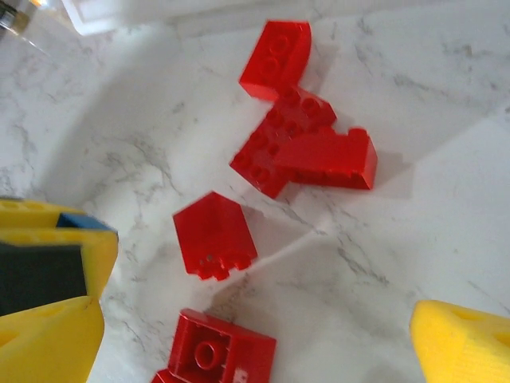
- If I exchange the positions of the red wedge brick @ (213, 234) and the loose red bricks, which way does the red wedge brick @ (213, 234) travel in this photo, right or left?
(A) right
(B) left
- (A) right
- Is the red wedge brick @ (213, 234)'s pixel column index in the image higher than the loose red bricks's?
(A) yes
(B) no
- (B) no
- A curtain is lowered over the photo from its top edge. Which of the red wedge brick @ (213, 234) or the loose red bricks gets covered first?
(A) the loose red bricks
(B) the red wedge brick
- (A) the loose red bricks
